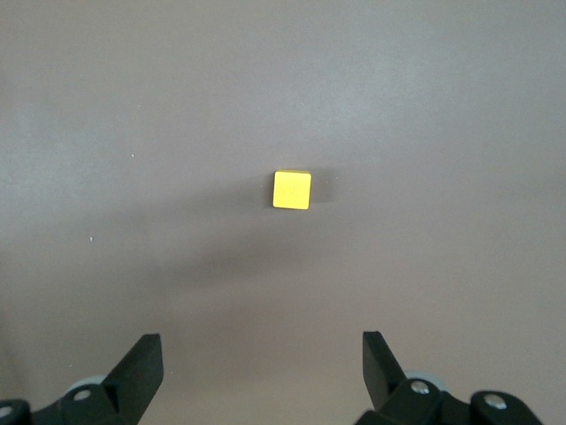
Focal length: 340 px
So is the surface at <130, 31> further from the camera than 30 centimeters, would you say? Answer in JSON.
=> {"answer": true}
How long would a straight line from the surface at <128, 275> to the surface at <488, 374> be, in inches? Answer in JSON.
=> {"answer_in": 24.6}
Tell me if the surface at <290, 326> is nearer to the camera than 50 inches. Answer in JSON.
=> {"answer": true}
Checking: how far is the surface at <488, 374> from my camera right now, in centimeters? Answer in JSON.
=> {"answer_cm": 57.4}
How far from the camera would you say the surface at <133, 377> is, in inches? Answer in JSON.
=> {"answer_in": 4.7}
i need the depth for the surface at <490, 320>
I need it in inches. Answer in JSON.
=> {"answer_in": 21.8}
